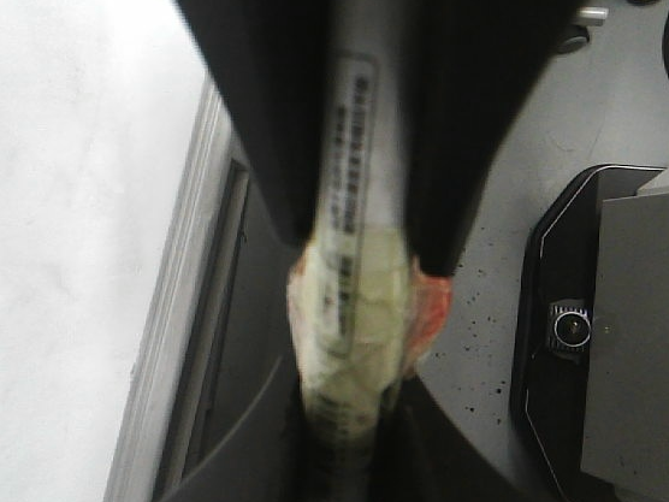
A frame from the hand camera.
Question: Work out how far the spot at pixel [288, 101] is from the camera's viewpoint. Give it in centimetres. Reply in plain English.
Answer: From where the picture was taken, the spot at pixel [288, 101] is about 6.9 centimetres away.

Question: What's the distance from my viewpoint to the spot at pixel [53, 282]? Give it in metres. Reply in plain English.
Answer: The spot at pixel [53, 282] appears at a camera distance of 0.238 metres.

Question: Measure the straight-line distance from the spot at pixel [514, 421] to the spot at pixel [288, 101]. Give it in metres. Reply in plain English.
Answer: The distance separating the spot at pixel [514, 421] and the spot at pixel [288, 101] is roughly 1.013 metres.

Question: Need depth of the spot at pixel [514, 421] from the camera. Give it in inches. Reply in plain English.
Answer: The estimated depth of the spot at pixel [514, 421] from the camera is 38.9 inches.

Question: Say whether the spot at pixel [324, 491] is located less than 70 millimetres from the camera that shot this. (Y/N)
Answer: N

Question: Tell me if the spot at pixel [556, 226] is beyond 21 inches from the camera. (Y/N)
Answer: Y

